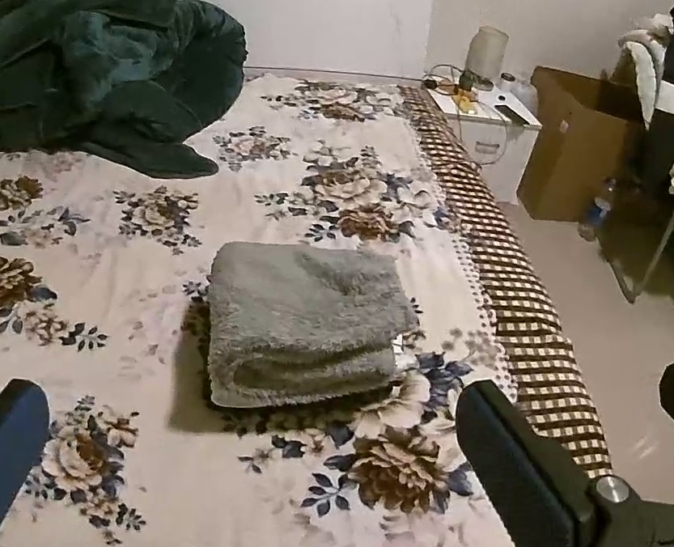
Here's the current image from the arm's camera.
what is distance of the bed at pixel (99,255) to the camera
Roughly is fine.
~898 millimetres
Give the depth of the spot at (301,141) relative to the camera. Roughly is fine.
~1361 millimetres
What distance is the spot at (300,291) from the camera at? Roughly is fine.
~711 millimetres
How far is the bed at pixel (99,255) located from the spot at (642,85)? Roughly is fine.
~2007 millimetres
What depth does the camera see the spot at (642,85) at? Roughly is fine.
~1626 millimetres
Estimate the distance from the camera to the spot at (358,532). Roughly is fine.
~623 millimetres
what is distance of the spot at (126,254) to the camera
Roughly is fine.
~917 millimetres
